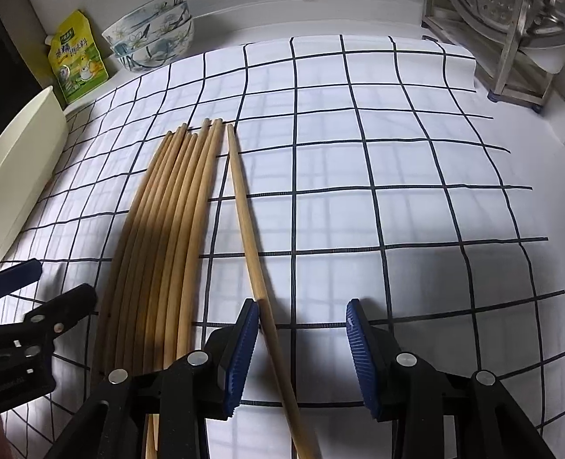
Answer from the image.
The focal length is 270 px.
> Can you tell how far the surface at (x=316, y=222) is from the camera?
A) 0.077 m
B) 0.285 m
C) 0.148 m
C) 0.148 m
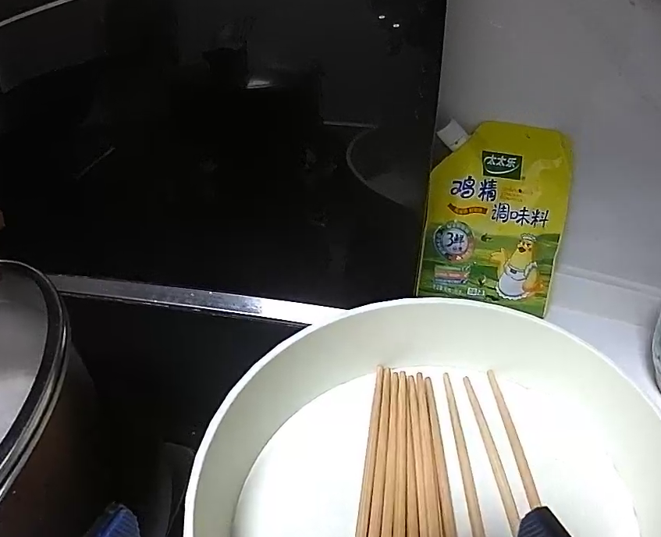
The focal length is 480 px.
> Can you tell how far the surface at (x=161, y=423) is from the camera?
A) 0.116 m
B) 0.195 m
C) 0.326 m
C) 0.326 m
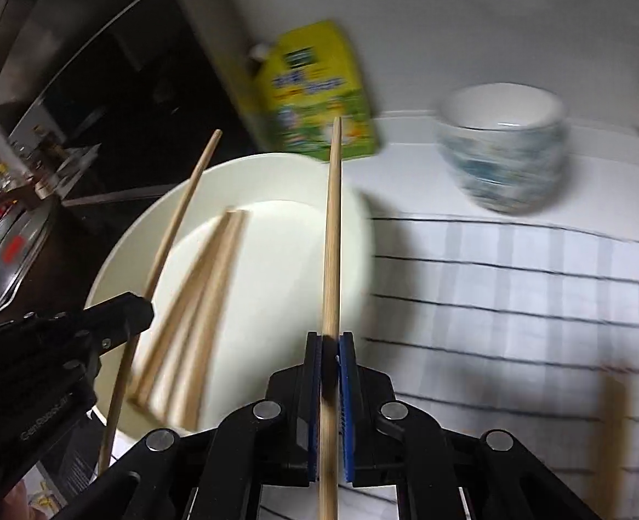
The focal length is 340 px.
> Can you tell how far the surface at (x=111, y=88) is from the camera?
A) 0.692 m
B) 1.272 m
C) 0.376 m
C) 0.376 m
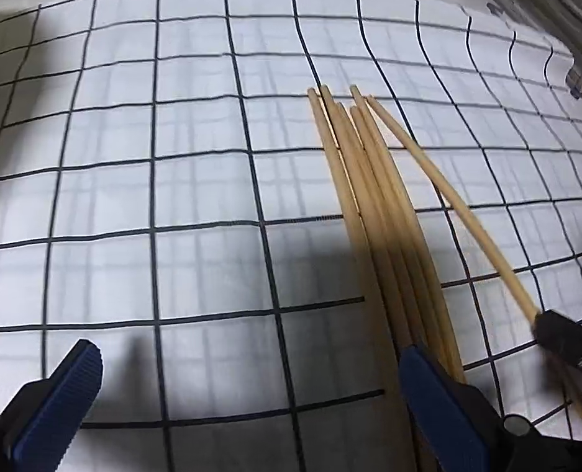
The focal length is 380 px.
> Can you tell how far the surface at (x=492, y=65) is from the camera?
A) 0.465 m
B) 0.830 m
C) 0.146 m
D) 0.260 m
D) 0.260 m
